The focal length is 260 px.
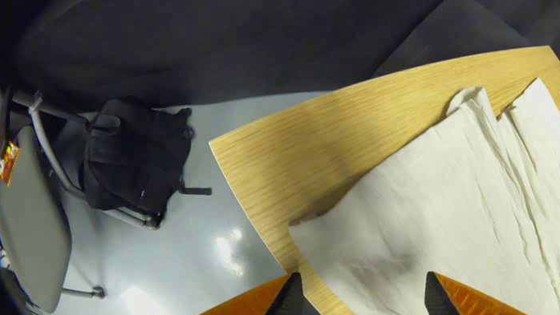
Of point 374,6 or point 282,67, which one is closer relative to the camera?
point 374,6

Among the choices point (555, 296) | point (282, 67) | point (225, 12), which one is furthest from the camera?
point (282, 67)

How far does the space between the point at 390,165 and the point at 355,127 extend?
0.04 metres

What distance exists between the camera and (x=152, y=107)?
910mm

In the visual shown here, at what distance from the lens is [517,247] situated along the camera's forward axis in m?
0.17

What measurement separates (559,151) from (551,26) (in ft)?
1.55

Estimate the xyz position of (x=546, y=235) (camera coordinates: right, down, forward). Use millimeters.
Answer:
(314, 106, 169)

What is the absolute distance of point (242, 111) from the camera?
99.1cm

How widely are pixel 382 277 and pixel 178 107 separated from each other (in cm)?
100.2

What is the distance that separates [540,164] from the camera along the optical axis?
0.642ft

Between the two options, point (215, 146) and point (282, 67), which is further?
point (282, 67)

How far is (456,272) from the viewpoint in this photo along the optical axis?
0.16 meters

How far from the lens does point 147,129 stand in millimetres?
836

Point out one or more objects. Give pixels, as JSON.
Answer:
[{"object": "chair", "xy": [33, 222]}, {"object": "dark bag", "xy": [135, 157]}]

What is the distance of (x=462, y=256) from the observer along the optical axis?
0.16 m

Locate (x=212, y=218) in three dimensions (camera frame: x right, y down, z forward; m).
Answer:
(-0.267, 0.247, 0.927)

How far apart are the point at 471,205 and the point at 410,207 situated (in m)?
0.07

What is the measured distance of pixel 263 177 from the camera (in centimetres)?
17.4
